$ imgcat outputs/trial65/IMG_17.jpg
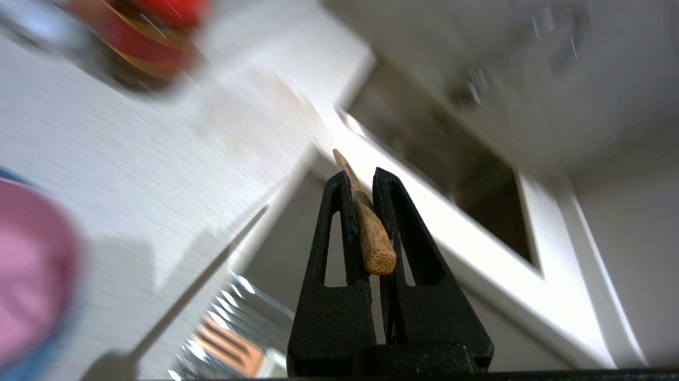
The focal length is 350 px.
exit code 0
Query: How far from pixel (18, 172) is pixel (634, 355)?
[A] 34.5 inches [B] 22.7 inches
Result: A
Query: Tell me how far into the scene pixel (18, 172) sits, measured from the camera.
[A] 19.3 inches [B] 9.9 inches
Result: B
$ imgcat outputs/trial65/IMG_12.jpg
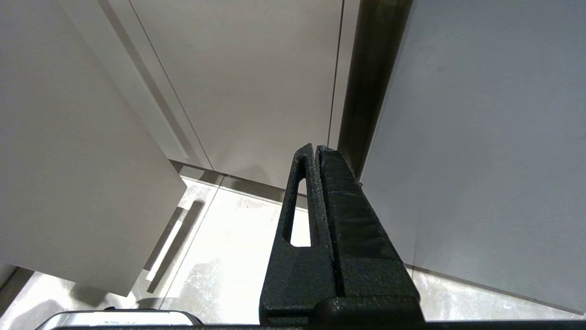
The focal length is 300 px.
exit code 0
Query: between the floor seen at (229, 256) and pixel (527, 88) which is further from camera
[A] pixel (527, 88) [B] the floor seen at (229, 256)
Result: B
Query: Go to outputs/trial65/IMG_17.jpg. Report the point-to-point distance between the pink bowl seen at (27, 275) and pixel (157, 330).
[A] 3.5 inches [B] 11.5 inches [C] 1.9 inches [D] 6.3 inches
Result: A
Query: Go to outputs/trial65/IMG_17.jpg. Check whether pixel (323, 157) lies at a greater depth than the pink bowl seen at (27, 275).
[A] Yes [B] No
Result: A
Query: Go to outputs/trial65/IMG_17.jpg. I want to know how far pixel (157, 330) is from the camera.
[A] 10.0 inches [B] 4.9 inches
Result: A
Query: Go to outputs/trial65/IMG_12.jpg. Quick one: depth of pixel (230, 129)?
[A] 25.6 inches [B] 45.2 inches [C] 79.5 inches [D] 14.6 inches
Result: A
